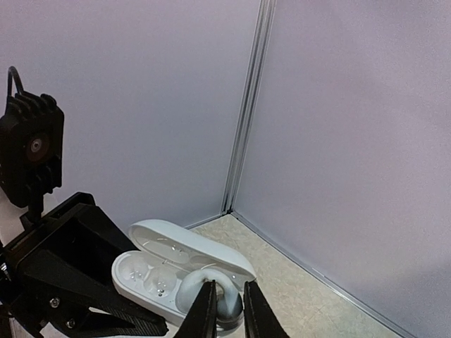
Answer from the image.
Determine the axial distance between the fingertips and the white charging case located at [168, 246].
0.018 m

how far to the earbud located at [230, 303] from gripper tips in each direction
right: 0.000 m, down: 0.000 m and back: 0.006 m

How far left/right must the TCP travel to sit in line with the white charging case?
left: 0.028 m

